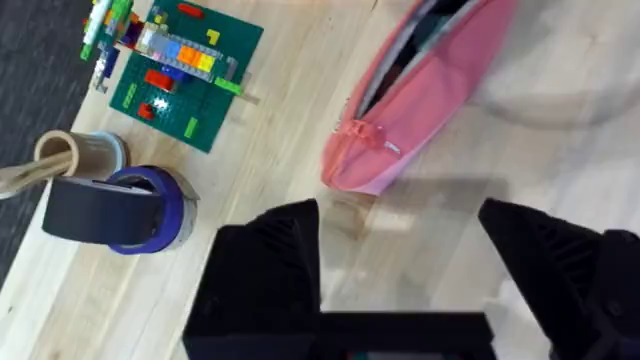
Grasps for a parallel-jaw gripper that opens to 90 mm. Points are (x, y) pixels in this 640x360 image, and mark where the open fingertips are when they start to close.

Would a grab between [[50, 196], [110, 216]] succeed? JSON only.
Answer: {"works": false, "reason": "finger_hits_object"}

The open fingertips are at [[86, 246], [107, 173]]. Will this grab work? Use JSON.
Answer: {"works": true}

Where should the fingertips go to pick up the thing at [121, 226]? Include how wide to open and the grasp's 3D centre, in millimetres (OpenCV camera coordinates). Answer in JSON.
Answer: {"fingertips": [[94, 168], [105, 257]], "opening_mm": 85, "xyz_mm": [-205, 27, 343]}

